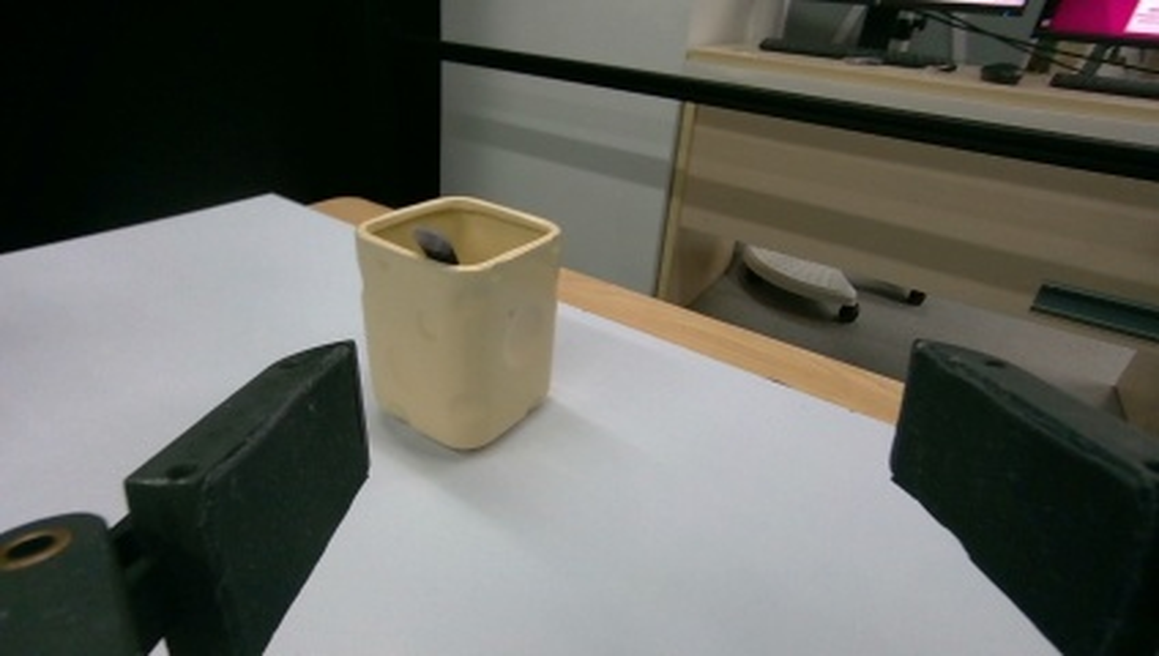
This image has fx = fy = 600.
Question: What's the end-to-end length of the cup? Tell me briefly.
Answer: I'd guess 13.8 cm.

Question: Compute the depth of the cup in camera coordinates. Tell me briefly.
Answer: Maybe 26.4 cm.

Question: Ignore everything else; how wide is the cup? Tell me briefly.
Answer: About 9.6 cm.

